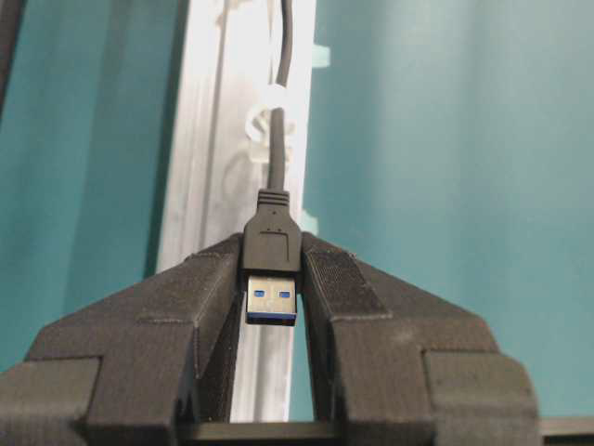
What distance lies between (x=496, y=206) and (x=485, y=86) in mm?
65

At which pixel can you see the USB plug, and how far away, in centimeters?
(271, 251), 15.3 centimeters

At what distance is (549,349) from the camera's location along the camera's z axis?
27.7cm

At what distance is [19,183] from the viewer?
0.278 metres

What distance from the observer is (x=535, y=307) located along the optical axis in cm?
28.2

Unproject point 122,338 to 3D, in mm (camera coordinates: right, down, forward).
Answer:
(-23, 17, 84)

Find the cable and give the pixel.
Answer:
(285, 56)

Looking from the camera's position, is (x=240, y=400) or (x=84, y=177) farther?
(x=84, y=177)

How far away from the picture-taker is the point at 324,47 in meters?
0.308

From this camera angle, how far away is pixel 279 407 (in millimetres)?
243

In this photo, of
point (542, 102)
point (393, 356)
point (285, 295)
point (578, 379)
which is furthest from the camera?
point (542, 102)

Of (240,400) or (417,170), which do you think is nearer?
(240,400)

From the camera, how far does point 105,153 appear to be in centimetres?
28.5

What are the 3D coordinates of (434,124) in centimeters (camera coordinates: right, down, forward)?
(7.6, -4.9, 30.2)

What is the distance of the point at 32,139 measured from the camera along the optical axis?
284 mm

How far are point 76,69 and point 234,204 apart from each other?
0.362 feet

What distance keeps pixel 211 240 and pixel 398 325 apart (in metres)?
0.180

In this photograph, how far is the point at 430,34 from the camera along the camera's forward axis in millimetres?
315

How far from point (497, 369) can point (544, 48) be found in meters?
0.290
